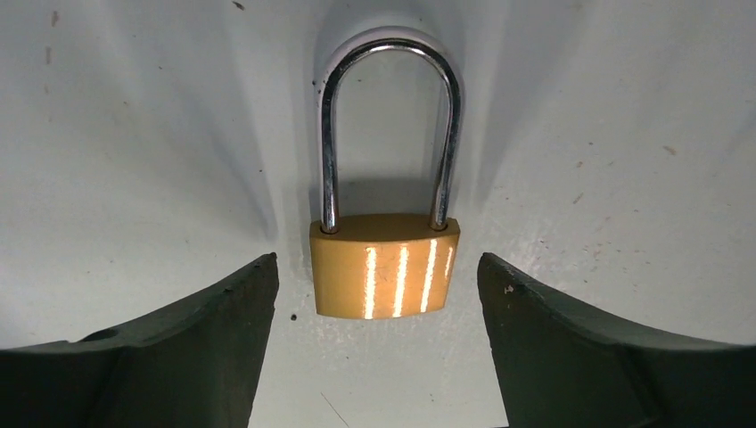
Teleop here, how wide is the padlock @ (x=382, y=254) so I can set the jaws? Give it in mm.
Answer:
45mm
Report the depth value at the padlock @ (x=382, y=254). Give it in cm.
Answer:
14.0cm
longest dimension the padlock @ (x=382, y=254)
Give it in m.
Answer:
0.106m
